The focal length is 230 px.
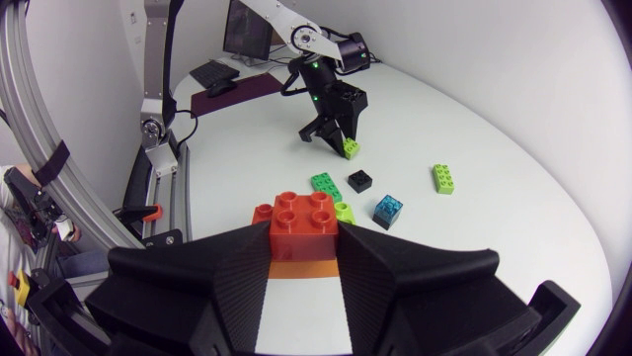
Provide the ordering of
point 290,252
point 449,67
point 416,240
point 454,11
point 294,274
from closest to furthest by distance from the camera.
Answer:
point 290,252, point 294,274, point 416,240, point 454,11, point 449,67

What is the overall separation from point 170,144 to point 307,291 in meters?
0.374

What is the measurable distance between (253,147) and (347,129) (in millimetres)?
216

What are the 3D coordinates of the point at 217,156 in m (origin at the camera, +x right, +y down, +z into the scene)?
(-0.208, -0.023, 0.493)

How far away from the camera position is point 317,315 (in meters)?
0.239

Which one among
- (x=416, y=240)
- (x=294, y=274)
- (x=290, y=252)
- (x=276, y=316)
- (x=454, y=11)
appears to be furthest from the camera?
(x=454, y=11)

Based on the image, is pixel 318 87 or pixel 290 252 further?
pixel 318 87

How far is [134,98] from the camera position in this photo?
1879 millimetres

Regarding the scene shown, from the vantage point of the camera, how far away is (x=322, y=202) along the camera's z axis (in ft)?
0.364

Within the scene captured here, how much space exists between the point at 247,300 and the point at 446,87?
91.2cm

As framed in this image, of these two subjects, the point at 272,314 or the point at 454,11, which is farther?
the point at 454,11

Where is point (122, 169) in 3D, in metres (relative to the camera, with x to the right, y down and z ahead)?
(-1.537, 0.026, 1.405)

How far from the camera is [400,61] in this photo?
87.9 centimetres

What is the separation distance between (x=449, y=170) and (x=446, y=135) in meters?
0.144

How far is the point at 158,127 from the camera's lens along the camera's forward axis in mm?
354

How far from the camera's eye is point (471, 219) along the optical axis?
0.318 m

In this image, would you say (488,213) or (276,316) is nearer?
(276,316)

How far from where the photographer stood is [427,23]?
2.123ft

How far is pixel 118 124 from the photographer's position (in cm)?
146.1

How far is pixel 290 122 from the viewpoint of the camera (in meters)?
0.581

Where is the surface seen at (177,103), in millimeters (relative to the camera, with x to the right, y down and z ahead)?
(-538, -260, 790)

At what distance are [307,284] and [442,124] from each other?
1.797ft

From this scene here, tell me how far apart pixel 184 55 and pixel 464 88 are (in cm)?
276.1
